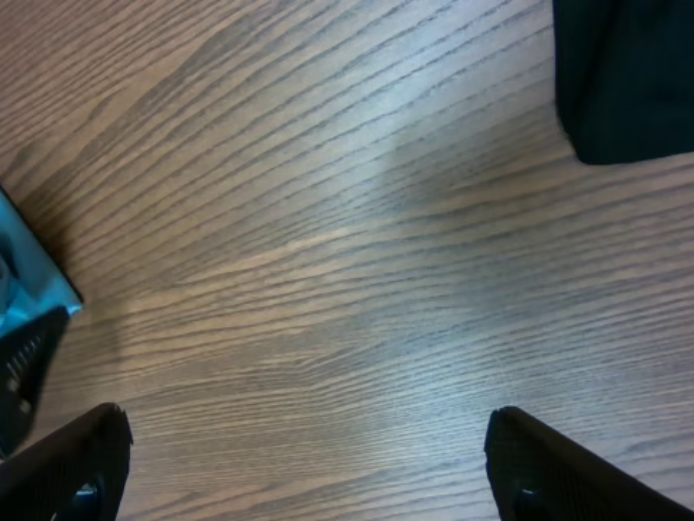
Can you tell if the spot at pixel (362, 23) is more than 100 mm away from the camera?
yes
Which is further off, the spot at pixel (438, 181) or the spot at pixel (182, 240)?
the spot at pixel (182, 240)
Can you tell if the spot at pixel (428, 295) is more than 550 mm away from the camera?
no
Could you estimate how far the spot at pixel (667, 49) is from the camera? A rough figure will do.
189 mm
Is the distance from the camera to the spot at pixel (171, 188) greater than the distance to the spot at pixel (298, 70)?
yes
